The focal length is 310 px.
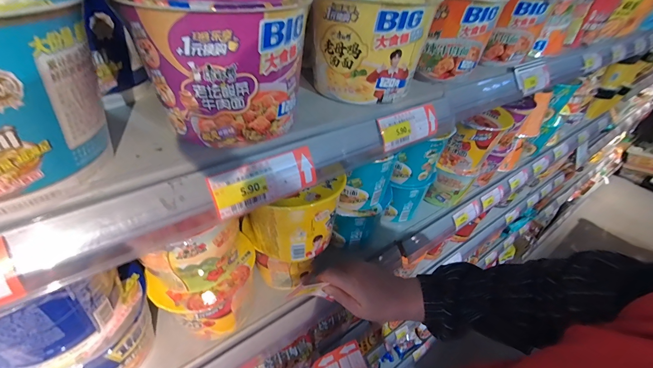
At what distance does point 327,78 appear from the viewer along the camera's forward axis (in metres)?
0.343

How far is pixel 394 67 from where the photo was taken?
319 mm

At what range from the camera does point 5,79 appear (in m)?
0.149

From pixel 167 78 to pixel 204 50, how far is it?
41 millimetres

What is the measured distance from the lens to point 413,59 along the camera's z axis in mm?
328

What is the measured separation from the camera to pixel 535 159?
0.854 meters

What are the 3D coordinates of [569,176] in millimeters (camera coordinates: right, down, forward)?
(1255, -41, 1587)

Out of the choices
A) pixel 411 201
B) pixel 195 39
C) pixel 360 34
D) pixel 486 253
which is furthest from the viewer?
pixel 486 253

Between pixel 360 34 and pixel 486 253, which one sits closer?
pixel 360 34

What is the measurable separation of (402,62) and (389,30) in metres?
0.039

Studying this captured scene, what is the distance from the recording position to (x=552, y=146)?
0.897 m

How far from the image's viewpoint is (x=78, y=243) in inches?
7.73

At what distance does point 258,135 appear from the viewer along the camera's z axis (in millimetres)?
260

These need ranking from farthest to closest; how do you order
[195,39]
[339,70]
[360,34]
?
[339,70], [360,34], [195,39]

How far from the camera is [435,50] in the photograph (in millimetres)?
399

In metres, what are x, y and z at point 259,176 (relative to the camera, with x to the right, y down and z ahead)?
(-0.056, -0.006, 0.258)

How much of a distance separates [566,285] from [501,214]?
0.816 metres

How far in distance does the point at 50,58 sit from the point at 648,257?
2702 mm

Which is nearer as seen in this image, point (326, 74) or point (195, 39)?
point (195, 39)

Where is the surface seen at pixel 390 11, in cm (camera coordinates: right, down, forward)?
(5.8, -15.7, 28.0)

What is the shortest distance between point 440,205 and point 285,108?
0.509 m

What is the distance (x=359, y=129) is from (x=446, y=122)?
0.455ft

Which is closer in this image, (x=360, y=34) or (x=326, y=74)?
(x=360, y=34)
